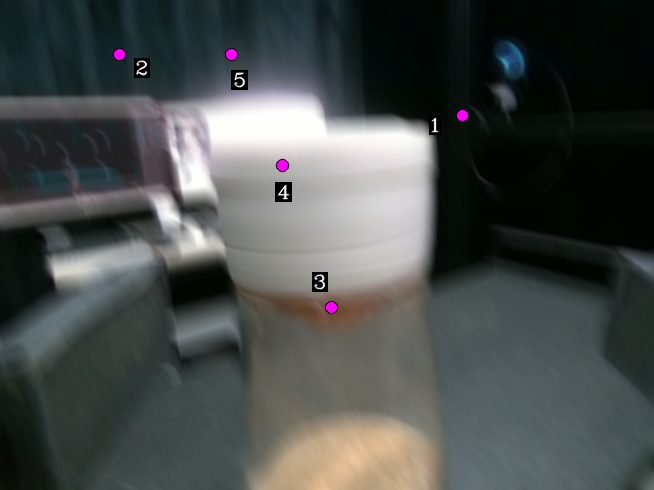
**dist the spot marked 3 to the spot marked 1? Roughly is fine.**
136 cm.

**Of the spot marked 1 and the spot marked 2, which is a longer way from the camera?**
The spot marked 2.

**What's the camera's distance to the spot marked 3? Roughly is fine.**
10 cm.

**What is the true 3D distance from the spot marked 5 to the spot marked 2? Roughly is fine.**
49 cm.

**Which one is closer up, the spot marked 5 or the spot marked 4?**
The spot marked 4.

